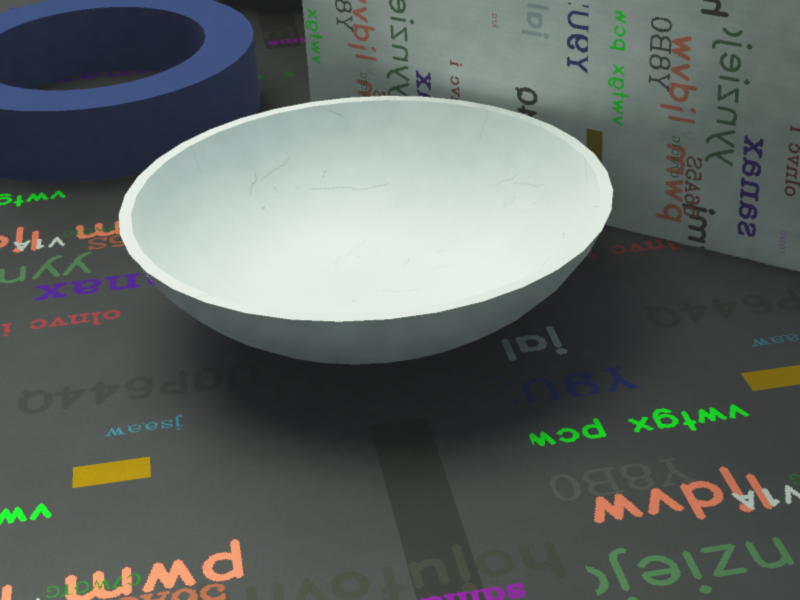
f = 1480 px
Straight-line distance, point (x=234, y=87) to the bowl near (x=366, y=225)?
Around 8.9 cm.

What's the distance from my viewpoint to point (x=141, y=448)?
Maybe 33.8 cm.

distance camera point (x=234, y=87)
Its depth is about 47.8 cm.

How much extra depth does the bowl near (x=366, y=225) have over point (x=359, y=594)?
Looks like 12.4 cm.

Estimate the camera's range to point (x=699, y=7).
About 37.2 cm from the camera.

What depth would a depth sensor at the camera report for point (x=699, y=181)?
I'd estimate 39.5 cm.

